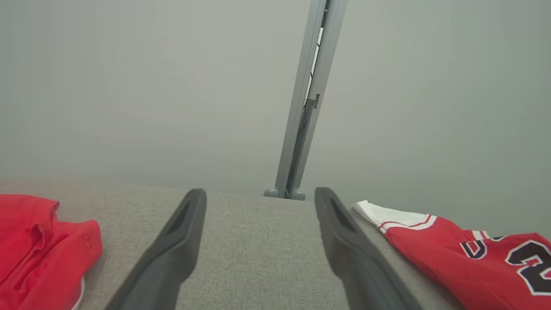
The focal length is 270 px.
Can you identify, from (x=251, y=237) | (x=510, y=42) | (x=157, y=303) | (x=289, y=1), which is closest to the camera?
(x=157, y=303)

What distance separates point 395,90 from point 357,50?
0.135 meters

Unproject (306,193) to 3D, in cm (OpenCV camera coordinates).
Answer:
(8.3, 10.7, 74.9)

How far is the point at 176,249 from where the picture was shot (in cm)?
7.3

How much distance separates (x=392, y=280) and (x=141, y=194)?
15.42 inches

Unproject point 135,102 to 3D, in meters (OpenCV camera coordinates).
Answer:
(-0.314, -0.117, 0.609)

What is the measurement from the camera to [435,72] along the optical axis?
2.142 ft

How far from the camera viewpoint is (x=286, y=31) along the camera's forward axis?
1.930 feet

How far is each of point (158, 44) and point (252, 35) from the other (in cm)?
19.7

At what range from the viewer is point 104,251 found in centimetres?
26.6

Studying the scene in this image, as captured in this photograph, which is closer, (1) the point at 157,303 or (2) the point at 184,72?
(1) the point at 157,303

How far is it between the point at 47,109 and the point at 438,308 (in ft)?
2.603

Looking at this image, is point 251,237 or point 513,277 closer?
point 513,277

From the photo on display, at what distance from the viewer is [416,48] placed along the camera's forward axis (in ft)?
2.066

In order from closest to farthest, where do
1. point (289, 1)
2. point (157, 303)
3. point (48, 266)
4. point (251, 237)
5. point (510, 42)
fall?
point (157, 303) → point (48, 266) → point (251, 237) → point (289, 1) → point (510, 42)

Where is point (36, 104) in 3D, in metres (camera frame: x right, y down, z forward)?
(-0.538, -0.114, 0.586)

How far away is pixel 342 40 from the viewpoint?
612 mm

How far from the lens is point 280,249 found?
318mm

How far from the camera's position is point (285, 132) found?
26.57 inches

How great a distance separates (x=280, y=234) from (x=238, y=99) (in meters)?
0.376

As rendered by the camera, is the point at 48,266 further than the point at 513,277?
No

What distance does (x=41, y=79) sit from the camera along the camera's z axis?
1.864 ft

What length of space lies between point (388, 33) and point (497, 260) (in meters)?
0.501
